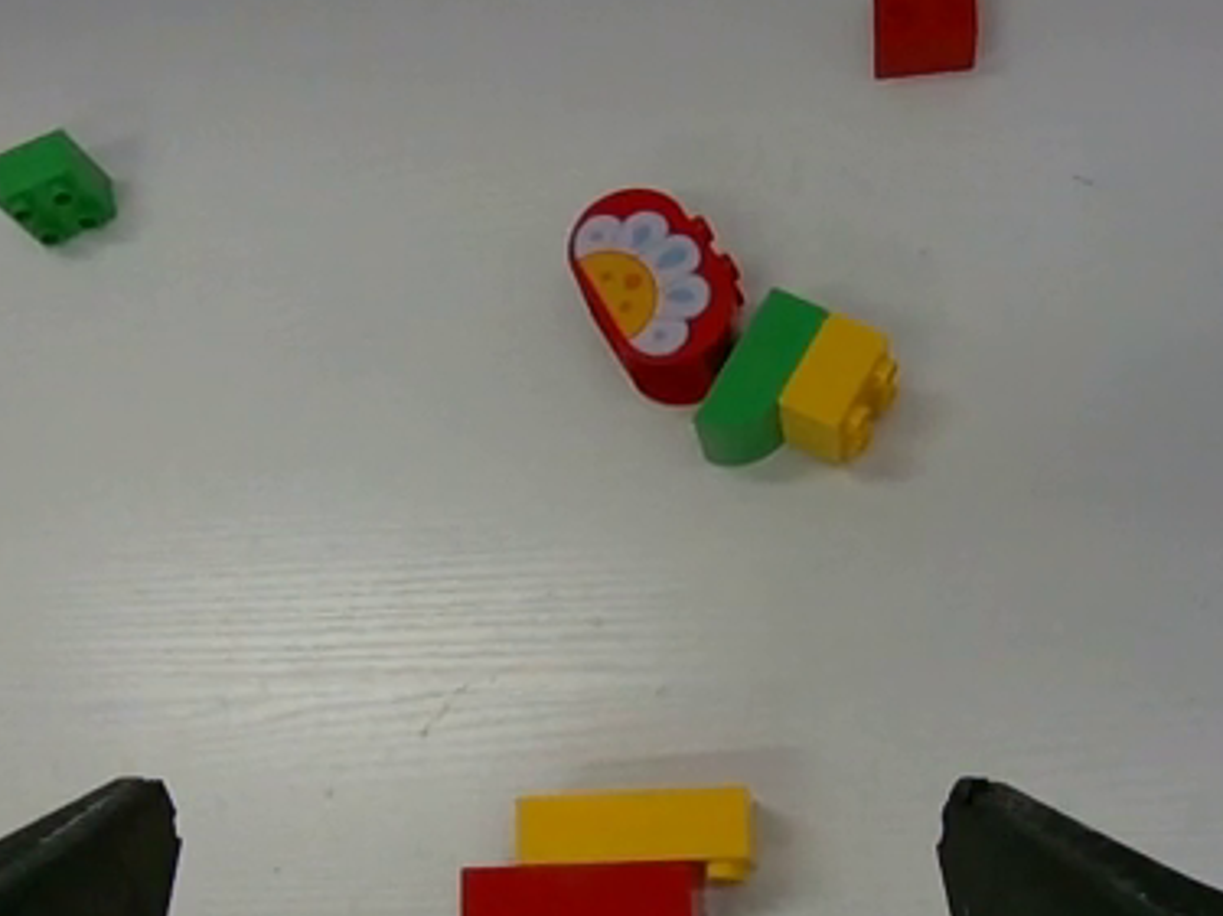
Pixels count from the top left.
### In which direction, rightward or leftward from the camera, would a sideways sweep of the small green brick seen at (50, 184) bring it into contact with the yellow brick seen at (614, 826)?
Rightward

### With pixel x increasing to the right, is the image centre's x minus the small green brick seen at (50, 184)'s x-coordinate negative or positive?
Positive

